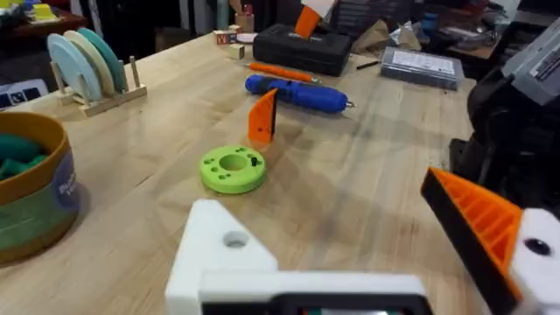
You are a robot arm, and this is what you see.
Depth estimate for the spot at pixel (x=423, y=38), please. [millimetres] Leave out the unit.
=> 1518
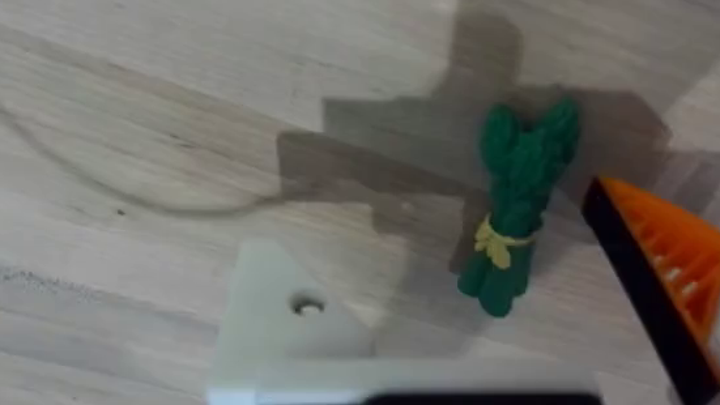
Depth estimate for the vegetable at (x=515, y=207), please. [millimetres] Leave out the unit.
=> 175
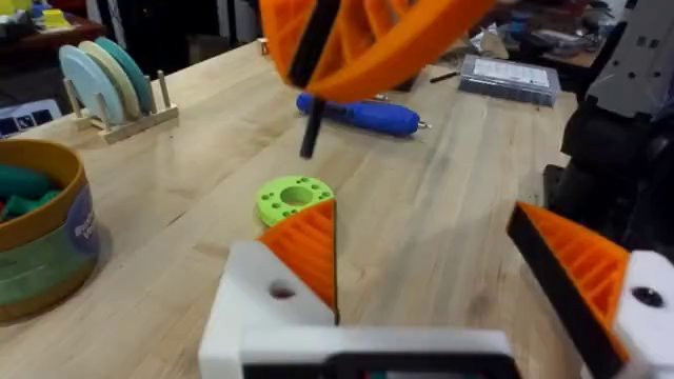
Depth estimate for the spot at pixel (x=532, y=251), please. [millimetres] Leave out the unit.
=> 165
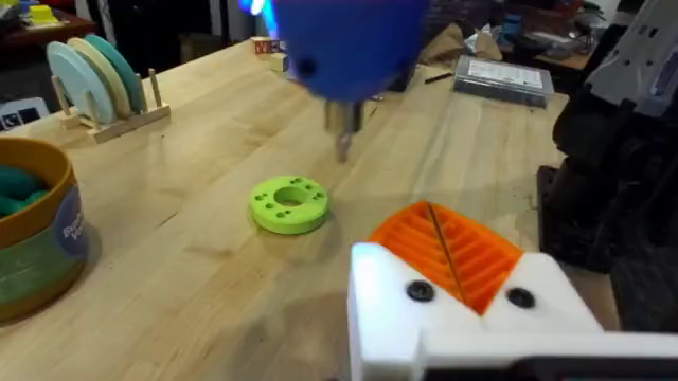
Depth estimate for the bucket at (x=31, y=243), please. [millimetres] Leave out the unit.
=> 279
